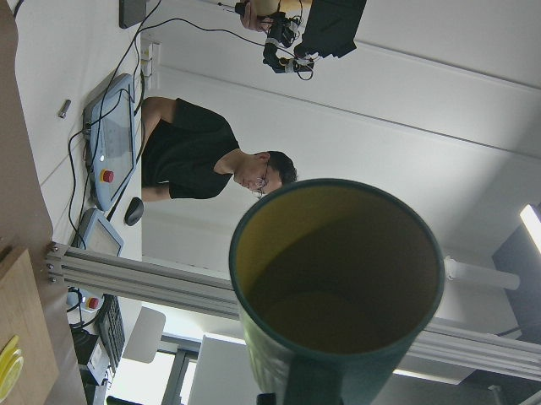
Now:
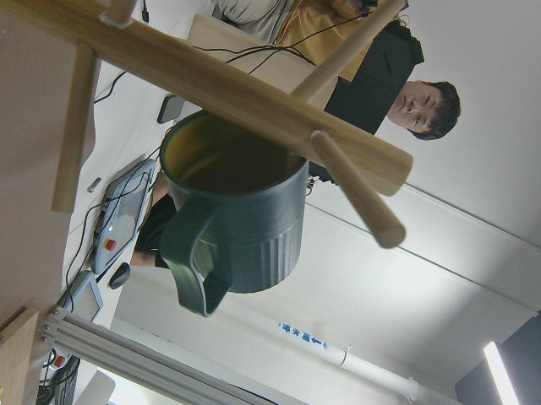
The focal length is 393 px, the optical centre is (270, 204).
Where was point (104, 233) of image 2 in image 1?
[96, 164]
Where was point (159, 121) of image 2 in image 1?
[121, 26]
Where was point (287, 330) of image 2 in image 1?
hidden
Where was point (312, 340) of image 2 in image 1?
hidden
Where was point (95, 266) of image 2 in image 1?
[100, 202]
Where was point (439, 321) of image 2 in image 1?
[469, 196]
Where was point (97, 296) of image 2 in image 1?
[114, 234]
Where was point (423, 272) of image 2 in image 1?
[446, 149]
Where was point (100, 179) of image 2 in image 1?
[69, 101]
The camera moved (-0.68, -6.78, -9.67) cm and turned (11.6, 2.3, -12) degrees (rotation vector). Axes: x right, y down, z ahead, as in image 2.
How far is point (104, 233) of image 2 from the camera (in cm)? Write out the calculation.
Match in image 1: (96, 164)
Lens distortion: small
Without the rotation = (96, 164) rotated by (-11.6, -2.3, 12) degrees = (83, 206)
Disparity in y = 206 − 233 = -27 px
Pixels from centre = 206 − 204 = 2 px
Depth = (focal length × move down − pixels from centre × move ahead) ÷ disparity = (393 × (-6.78) − 2 × (-9.67)) ÷ (-27) = (-2664.54 − (-19.34)) ÷ (-27) = -2645.2 ÷ (-27) = 98.0 cm
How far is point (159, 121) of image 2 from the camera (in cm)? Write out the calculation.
Match in image 1: (121, 26)
Lens distortion: small
Without the rotation = (121, 26) rotated by (-11.6, -2.3, 12) degrees = (145, 86)
Disparity in y = 86 − 121 = -35 px
Pixels from centre = 86 − 204 = -118 px
Depth = (focal length × move down − pixels from centre × move ahead) ÷ disparity = (393 × (-6.78) − (-118) × (-9.67)) ÷ (-35) = (-2664.54 − 1141.06) ÷ (-35) = -3805.6 ÷ (-35) = 108.7 cm
